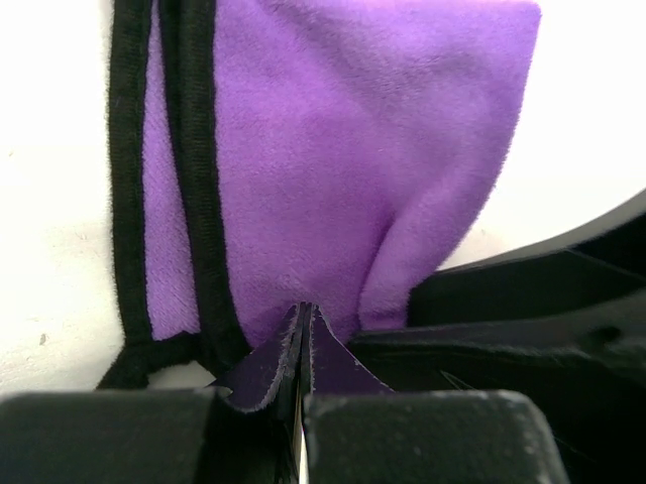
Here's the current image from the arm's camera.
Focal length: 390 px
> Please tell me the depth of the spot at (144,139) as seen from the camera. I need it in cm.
12.5 centimeters.
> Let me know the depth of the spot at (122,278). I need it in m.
0.126 meters.
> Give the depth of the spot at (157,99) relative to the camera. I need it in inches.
5.0 inches.
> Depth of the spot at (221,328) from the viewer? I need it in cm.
13.4 centimeters.
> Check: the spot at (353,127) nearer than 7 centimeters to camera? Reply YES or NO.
NO.
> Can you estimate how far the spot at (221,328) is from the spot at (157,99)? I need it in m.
0.078 meters.
